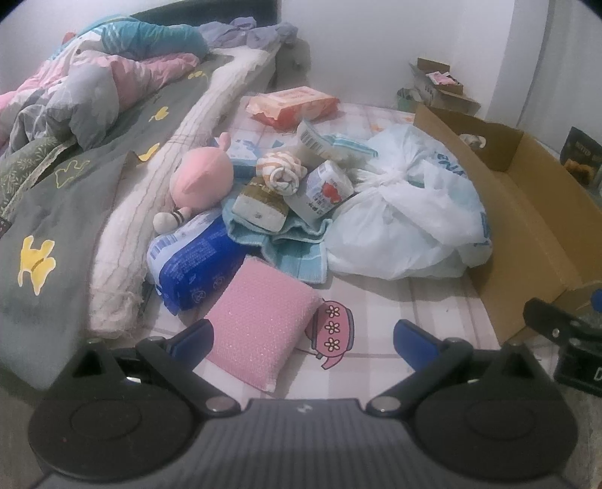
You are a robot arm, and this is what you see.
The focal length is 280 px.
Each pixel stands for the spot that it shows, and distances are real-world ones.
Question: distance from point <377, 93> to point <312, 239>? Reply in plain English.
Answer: roughly 193.8 centimeters

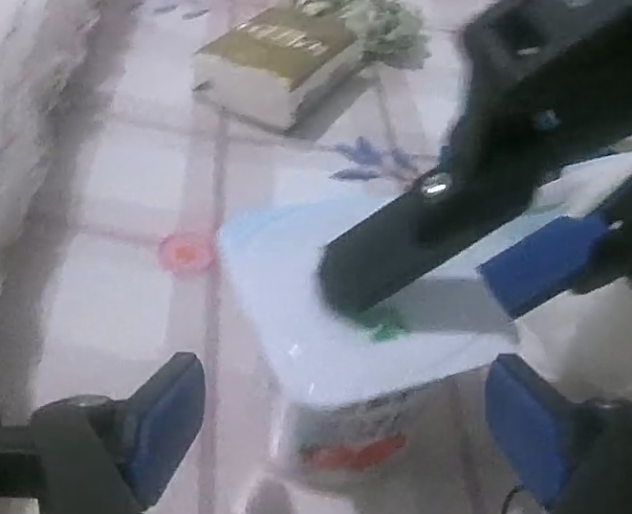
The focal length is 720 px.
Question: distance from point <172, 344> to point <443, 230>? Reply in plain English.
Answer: roughly 11.3 centimeters

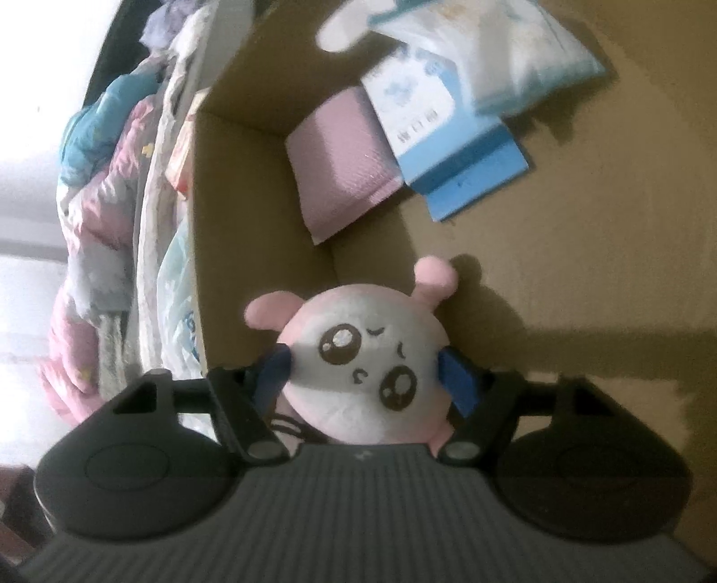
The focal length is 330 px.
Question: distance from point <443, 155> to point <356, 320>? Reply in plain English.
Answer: roughly 10.9 centimeters

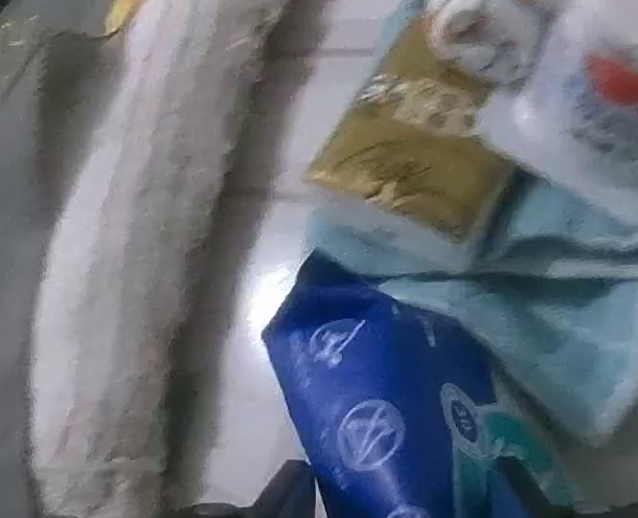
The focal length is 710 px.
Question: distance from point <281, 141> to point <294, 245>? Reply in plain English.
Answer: roughly 5.4 centimeters

